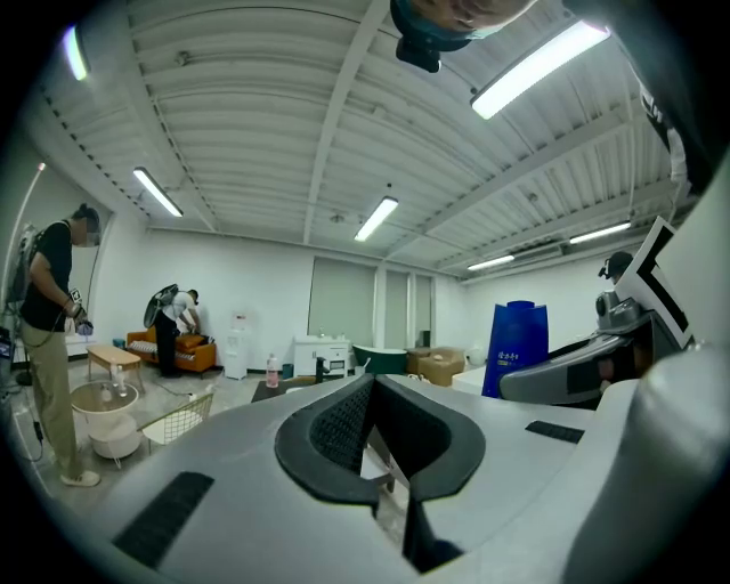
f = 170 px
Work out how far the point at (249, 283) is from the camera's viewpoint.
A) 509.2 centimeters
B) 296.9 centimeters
B
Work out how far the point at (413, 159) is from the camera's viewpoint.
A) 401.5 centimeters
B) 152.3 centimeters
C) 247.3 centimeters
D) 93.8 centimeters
B
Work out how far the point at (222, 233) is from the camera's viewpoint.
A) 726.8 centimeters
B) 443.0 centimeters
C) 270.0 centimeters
C
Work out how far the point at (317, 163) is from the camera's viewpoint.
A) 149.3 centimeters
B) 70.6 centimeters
A
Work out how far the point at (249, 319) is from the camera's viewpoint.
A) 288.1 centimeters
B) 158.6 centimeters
A
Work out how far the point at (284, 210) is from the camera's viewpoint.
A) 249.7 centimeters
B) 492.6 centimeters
A
